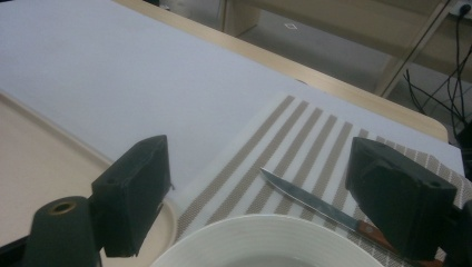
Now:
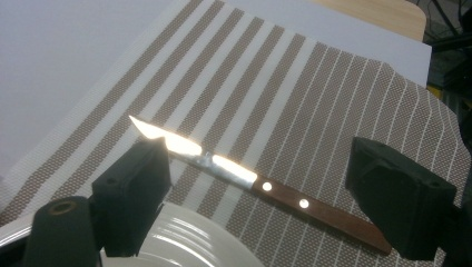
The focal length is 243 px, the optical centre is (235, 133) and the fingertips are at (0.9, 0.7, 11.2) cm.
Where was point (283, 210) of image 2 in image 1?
[381, 252]
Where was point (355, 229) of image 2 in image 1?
out of view
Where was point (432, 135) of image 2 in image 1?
out of view
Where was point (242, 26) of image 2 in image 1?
[323, 119]
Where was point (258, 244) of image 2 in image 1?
out of view
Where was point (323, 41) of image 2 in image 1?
[381, 135]
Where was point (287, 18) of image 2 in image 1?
[353, 118]
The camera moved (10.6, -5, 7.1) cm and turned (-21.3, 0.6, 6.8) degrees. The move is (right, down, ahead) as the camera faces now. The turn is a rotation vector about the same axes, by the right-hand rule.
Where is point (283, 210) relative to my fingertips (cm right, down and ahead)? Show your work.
In image 1: (381, 252)
Lens distortion: small
With the camera's turn undone = (381, 252) rotated by (21.3, -0.6, -6.8) degrees = (372, 138)
Parallax in x = 372 - 283 = 89 px
Pixels from centre = 372 - 235 = 137 px
Depth = (focal length * move right - pixels from centre * move ahead) / parallax = (243 * 10.6 - 137 * 7.1) / 89 = (2575.8 - 972.7) / 89 = 1603.1 / 89 = 18.0 cm
Right of the camera = (x - centre x) * depth / focal length = (283 - 235) * 18.0 / 243 = 3.6 cm
Down from the camera = (y - centre y) * depth / focal length = (210 - 133) * 18.0 / 243 = 5.7 cm
Offset = (right, down, depth) - fingertips = (3.6, 5.7, 18.0) - (0.9, 0.7, 11.2) = (2.7, 5.0, 6.8) cm
If I closed now, would that point be between the fingertips? no
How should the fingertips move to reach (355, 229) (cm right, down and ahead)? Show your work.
In image 1: out of view, so can't triangulate
Estimated depth: about 16.5 cm
Right of the camera = (x - centre x) * depth / focal length = (355 - 235) * 16.5 / 243 = 8.1 cm
Down from the camera = (y - centre y) * depth / focal length = (229 - 133) * 16.5 / 243 = 6.5 cm
Offset = (right, down, depth) - fingertips = (8.1, 6.5, 16.5) - (0.9, 0.7, 11.2) = (7.2, 5.8, 5.3) cm
If I closed now, would that point be between the fingertips? no
